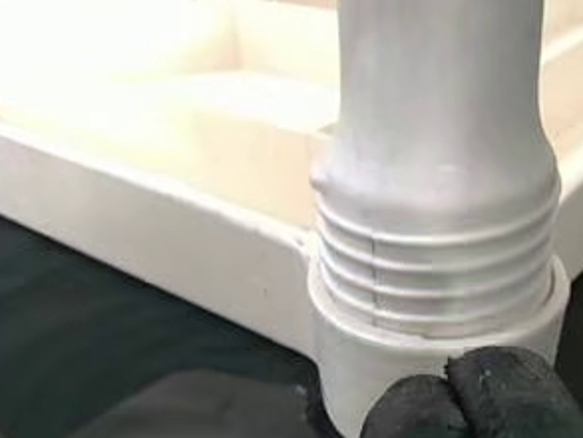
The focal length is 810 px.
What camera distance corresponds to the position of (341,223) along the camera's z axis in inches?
5.37

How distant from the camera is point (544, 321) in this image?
0.449 ft

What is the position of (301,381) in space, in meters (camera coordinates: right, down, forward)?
(0.002, 0.037, 0.183)

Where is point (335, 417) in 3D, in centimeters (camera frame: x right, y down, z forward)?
(0.9, 4.1, 16.3)

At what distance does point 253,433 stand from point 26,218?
12.1 centimetres

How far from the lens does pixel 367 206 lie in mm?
131

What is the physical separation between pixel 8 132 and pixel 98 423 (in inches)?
3.96

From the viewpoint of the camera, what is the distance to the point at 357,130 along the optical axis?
0.427 feet

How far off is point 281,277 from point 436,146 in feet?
0.219

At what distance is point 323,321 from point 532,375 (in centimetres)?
6.4

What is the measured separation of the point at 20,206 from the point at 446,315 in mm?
165

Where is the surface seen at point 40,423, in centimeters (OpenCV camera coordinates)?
(-5.5, 4.5, 18.2)

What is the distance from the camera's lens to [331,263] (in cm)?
14.4

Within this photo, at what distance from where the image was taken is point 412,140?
124 mm

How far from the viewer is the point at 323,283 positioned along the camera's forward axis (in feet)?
0.500

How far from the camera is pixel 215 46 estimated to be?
0.384m

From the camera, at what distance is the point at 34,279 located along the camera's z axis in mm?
234
